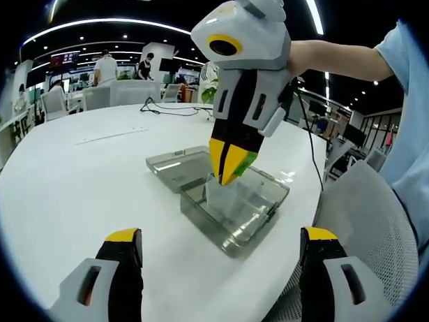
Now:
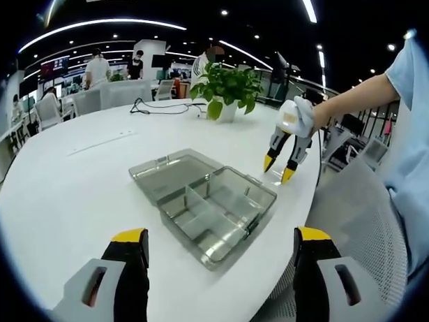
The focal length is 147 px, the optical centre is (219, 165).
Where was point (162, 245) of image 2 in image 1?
[181, 232]
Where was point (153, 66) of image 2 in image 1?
[160, 69]
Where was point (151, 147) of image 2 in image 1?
[165, 143]
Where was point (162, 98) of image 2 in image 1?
[169, 101]
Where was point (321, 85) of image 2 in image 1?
[324, 97]
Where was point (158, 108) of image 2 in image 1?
[168, 109]
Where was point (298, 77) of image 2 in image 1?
[303, 89]
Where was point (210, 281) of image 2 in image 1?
[231, 268]
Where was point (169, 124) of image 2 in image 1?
[180, 124]
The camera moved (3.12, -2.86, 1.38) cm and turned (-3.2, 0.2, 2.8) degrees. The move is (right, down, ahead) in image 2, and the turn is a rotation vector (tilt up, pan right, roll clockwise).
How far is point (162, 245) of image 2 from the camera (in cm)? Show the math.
Same point in image 1: (181, 232)
Lens distortion: too large to triangulate
Depth ~ 17.2 cm
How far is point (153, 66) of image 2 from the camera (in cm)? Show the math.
Same point in image 1: (160, 69)
Lens distortion: too large to triangulate
Depth ~ 283.2 cm
